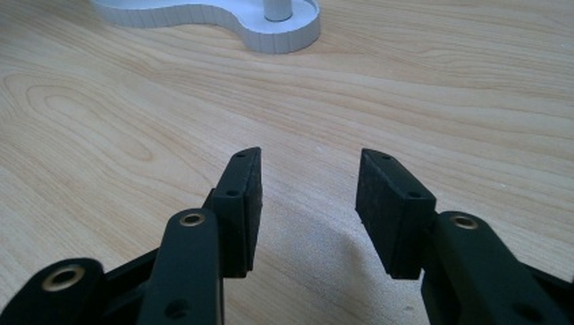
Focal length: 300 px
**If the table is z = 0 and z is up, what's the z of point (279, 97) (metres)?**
0.000

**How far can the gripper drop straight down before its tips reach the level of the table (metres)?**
0.021

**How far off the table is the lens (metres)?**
0.115

